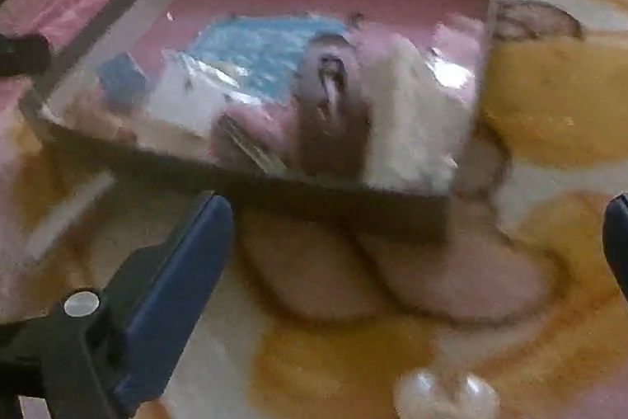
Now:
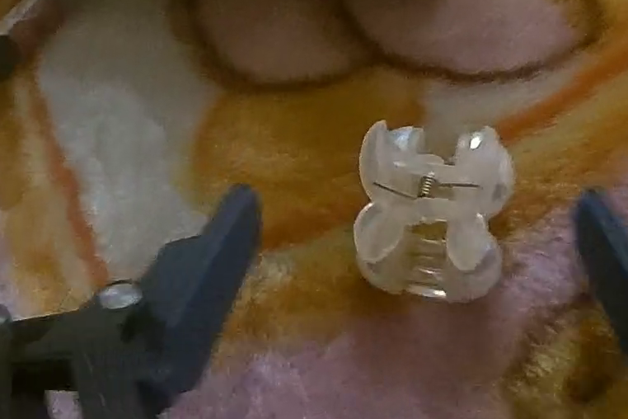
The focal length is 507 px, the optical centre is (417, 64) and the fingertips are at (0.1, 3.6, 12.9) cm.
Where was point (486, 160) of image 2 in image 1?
[479, 398]
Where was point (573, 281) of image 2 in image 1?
out of view
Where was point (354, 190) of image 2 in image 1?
[387, 411]
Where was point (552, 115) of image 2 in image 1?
[525, 354]
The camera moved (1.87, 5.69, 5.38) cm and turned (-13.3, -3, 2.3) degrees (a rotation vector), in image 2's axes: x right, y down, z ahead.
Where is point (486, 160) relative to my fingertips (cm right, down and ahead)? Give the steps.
In image 1: (479, 398)
Lens distortion: too large to triangulate
Estimated depth ≈ 11.1 cm
Right of the camera = (x - centre x) × depth / focal length = (486 - 417) × 11.1 / 507 = 1.5 cm
Down from the camera = (y - centre y) × depth / focal length = (160 - 64) × 11.1 / 507 = 2.1 cm
Offset = (right, down, depth) - fingertips = (1.5, 2.1, 11.1) - (0.1, 3.6, 12.9) = (1.4, -1.5, -1.8) cm
Would closing now pinch that exact spot? no
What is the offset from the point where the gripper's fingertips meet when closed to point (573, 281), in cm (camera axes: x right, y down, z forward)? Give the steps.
In image 1: out of view, so can't triangulate
Estimated depth ≈ 11.0 cm
Right of the camera ≈ 3.8 cm
Down from the camera ≈ 5.2 cm
Offset = (right, down, depth) - fingertips = (3.8, 5.2, 11.0) - (0.1, 3.6, 12.9) = (3.7, 1.6, -1.9) cm
Would closing now pinch that exact spot? maybe
